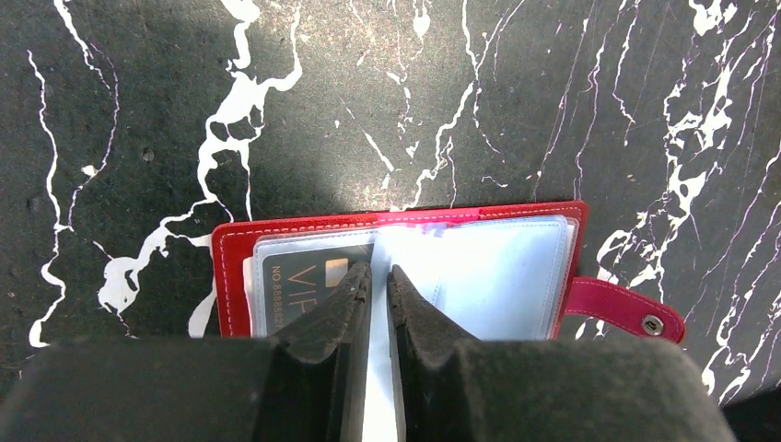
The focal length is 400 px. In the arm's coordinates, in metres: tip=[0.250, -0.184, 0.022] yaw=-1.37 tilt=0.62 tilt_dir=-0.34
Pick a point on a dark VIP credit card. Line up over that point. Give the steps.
Dark VIP credit card: pixel (302, 273)
Where the gripper would land: (376, 272)
Offset right in the image ≈ -0.026 m
Offset up in the image ≈ 0.001 m
Image right, in the arm's axes = (cos(yaw), sin(yaw)) = (cos(-1.37), sin(-1.37)) = (0.199, -0.980)
Image up, in the arm's axes = (-sin(yaw), cos(yaw)) = (0.980, 0.199)
Move = offset right · image right + offset up · image up = -0.026 · (0.199, -0.980) + 0.001 · (0.980, 0.199) = (-0.004, 0.026) m
Target = tip + move = (0.250, -0.184) + (-0.004, 0.026) = (0.246, -0.158) m
Length of the move = √((-0.004)² + 0.026²) = 0.026 m
Lined up already (within 0.02 m)? 0.026 ≥ 0.02, so no
